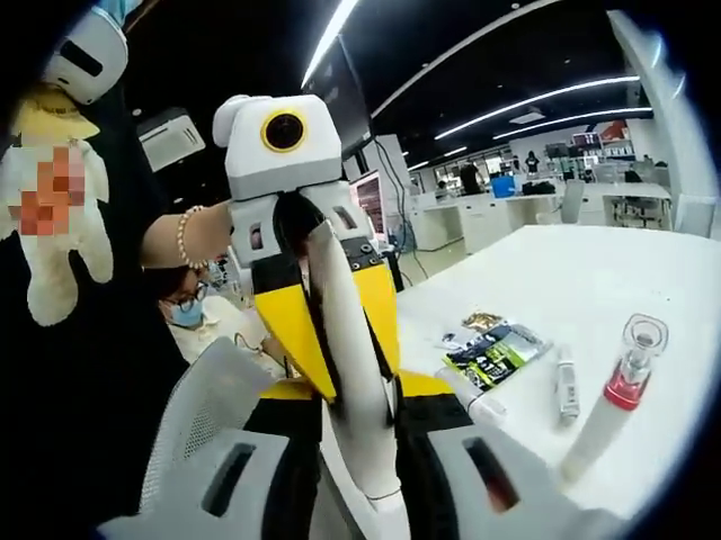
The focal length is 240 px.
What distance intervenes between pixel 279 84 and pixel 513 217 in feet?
10.223

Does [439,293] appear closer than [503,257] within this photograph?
Yes

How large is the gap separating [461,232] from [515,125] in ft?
11.327

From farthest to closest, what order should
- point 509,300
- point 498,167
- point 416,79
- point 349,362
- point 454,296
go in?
point 498,167 → point 416,79 → point 454,296 → point 509,300 → point 349,362

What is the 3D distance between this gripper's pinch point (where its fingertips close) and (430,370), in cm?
26.5

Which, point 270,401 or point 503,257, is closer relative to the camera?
point 270,401

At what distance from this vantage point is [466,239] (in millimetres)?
2939

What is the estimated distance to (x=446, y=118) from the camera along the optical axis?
13.476 ft

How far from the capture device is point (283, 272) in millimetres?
101

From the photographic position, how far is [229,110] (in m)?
0.114

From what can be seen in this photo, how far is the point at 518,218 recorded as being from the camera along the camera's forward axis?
230.6 cm

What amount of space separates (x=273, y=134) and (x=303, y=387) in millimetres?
133

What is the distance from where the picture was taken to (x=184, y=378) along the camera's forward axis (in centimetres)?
20.9

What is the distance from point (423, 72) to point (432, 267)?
274.9 centimetres

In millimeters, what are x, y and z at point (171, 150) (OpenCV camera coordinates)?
(-2256, -1471, 1945)

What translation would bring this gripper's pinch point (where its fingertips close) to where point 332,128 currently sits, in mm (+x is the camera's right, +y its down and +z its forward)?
(-27, -146, 4)

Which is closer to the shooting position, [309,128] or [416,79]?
[309,128]

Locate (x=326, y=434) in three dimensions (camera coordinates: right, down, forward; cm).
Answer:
(-4.4, 23.0, 27.4)

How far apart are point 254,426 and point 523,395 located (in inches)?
12.48

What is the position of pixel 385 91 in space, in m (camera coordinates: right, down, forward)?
(0.441, -2.793, 2.912)

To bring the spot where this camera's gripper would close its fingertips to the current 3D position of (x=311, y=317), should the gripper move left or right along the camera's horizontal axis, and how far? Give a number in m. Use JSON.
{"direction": "left", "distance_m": 0.029}

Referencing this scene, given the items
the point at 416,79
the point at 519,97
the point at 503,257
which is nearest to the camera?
the point at 503,257

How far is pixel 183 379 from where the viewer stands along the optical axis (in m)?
0.207

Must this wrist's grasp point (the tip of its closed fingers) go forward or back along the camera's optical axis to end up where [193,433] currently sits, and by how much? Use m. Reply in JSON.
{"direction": "forward", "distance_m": 0.032}

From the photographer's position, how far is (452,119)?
4.147 metres

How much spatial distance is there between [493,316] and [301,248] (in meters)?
0.421

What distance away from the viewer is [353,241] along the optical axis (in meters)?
0.121
